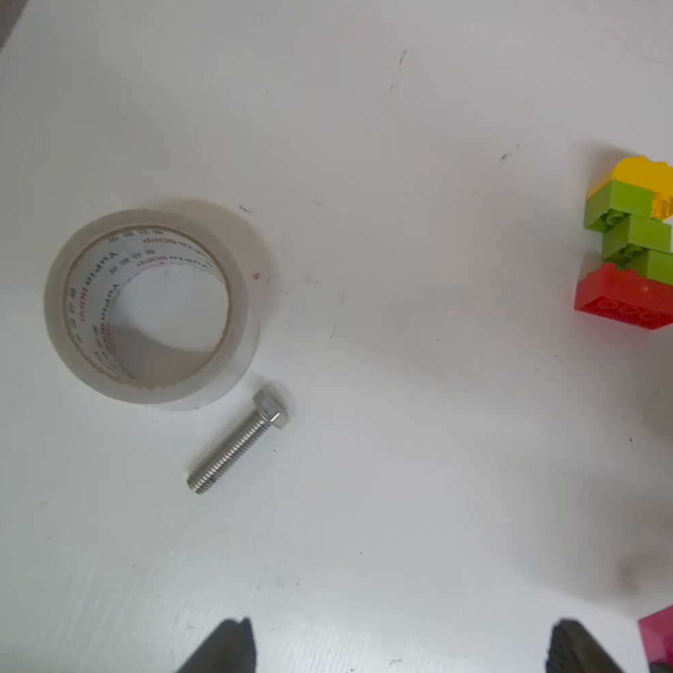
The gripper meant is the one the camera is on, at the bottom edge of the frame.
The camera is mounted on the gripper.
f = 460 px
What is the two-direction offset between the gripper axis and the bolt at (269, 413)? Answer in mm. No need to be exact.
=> Left by 74 mm, down by 41 mm
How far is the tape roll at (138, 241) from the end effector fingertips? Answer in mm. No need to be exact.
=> ~243 mm
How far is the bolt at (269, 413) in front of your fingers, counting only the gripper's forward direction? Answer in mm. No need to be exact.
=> ~160 mm
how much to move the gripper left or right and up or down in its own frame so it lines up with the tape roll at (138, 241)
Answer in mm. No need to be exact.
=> Left by 143 mm, up by 42 mm
